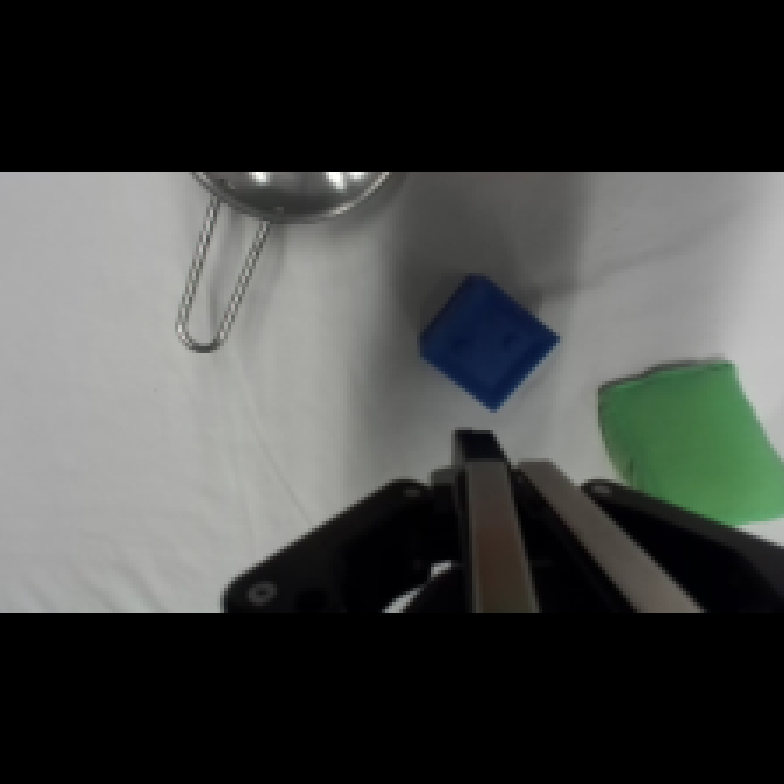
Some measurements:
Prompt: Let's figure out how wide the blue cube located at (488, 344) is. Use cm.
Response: 5.8

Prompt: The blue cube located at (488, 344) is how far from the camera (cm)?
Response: 23.2

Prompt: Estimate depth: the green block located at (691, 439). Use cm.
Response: 26.0

